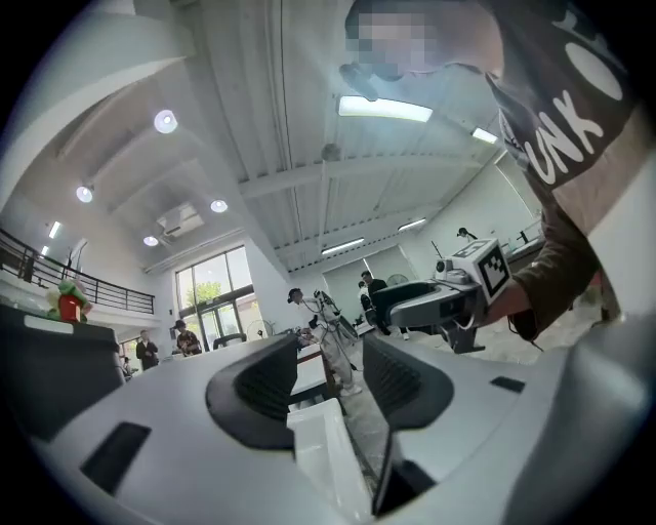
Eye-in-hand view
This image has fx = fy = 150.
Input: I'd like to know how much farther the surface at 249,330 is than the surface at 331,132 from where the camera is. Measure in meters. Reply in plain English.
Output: 3.04 m behind.
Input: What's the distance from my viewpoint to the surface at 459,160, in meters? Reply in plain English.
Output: Depth: 2.48 m.
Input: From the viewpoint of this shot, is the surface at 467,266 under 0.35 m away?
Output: Yes
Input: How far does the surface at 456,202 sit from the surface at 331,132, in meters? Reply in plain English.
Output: Roughly 4.74 m.
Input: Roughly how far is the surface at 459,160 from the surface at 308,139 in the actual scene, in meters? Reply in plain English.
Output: Straight line: 3.44 m.
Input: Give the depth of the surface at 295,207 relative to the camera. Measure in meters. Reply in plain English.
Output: Somewhere near 2.47 m.
